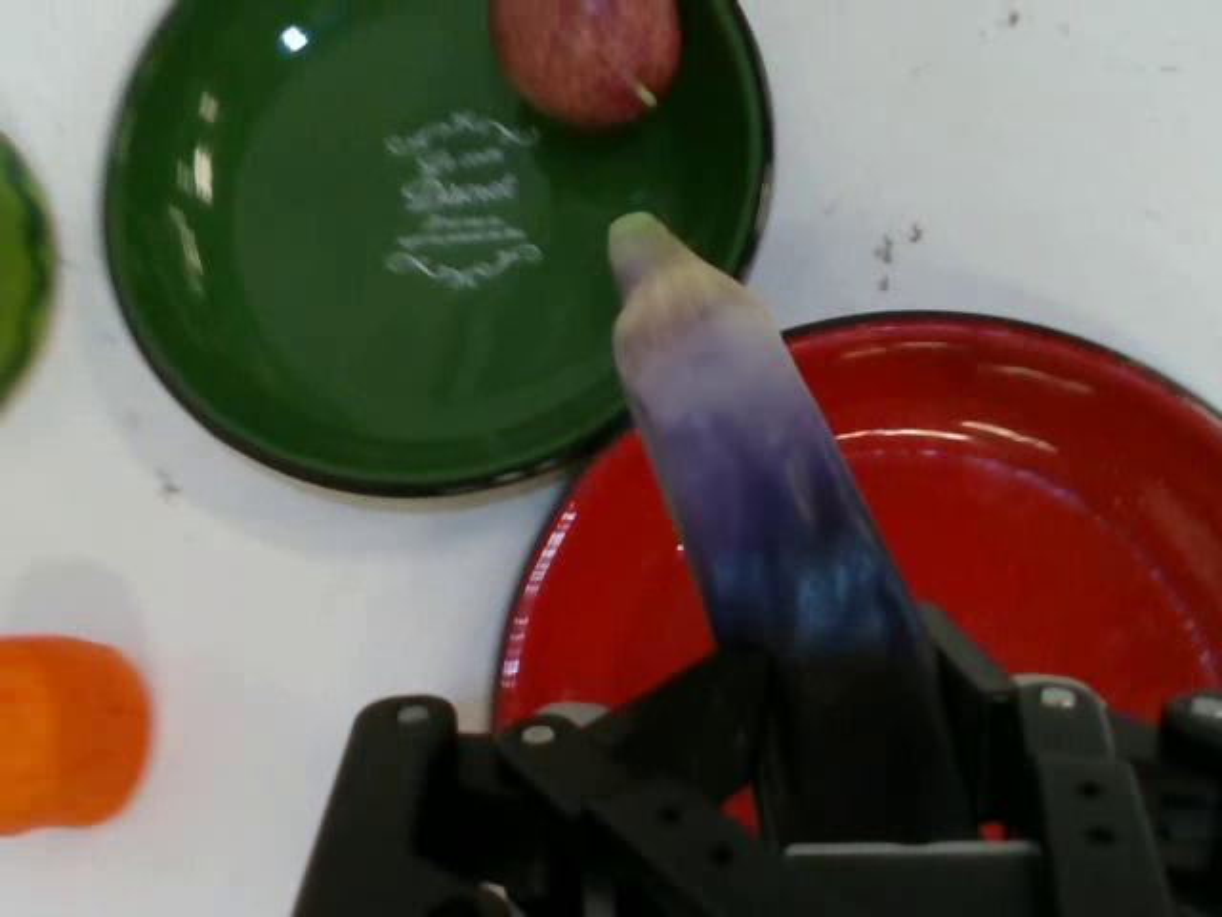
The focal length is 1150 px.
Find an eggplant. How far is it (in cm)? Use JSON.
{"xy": [766, 518], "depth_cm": 17.2}
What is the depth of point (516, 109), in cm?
41.3
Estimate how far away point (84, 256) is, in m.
0.427
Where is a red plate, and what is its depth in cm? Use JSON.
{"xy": [1068, 518], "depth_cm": 35.2}
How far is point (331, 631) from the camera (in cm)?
38.2
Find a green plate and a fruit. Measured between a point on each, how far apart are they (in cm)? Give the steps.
Green plate: pixel (382, 346), depth ≈ 39.8 cm
Fruit: pixel (583, 54), depth ≈ 36.4 cm
Gap in the image plane ≈ 11.3 cm
Depth gap = 39.8 − 36.4 = 3.4 cm
Total distance = √(gap in the image plane² + depth gap²) = √(11.3² + 3.4²) = 11.8 cm
